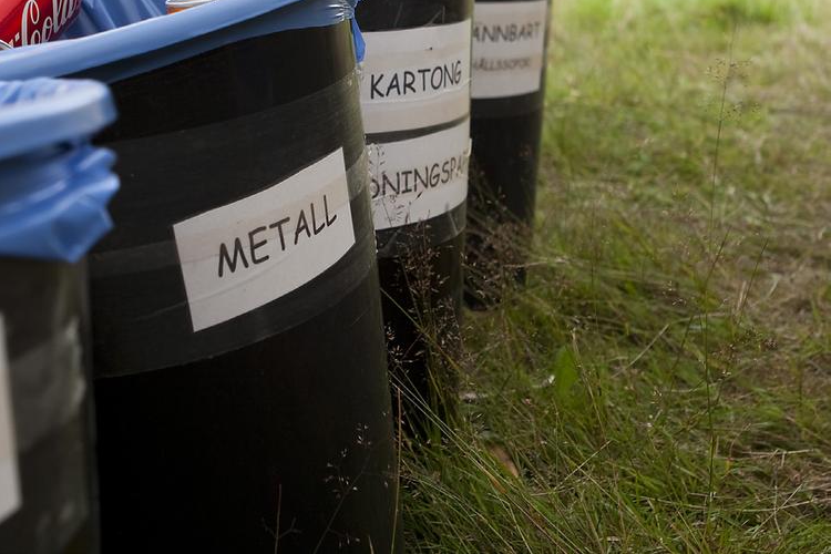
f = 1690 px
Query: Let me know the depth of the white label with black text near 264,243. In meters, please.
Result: 1.153 m
